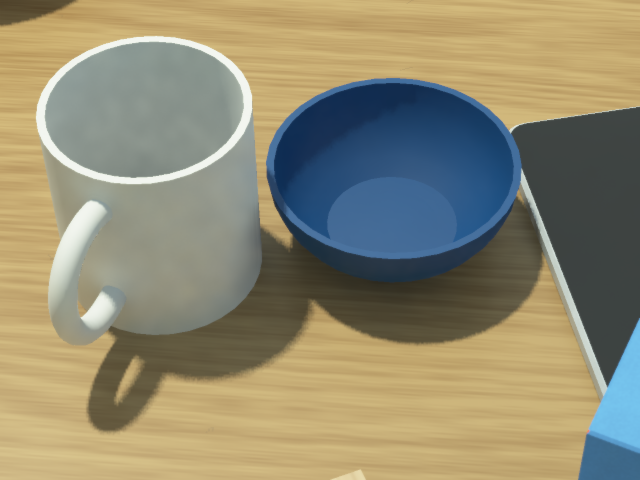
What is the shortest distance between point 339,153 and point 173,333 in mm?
105

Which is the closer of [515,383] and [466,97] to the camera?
[515,383]

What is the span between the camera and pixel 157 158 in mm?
640

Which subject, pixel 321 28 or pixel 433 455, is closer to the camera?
pixel 433 455

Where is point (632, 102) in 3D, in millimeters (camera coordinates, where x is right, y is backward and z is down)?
(135, -689, -59)

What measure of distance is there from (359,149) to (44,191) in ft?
0.429

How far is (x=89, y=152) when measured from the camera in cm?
62.0

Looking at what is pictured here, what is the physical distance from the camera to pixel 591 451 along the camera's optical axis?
15.31 inches

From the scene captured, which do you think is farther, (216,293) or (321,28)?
(321,28)

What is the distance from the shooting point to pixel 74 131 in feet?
1.986

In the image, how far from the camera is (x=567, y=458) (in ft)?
1.855

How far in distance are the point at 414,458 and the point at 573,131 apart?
17.3 centimetres

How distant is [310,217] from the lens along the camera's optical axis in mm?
633

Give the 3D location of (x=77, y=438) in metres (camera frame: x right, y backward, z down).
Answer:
(-0.087, -0.575, 0.071)

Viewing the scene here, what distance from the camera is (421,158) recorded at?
2.144ft

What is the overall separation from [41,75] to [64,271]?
188mm

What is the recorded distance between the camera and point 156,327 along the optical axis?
0.603m
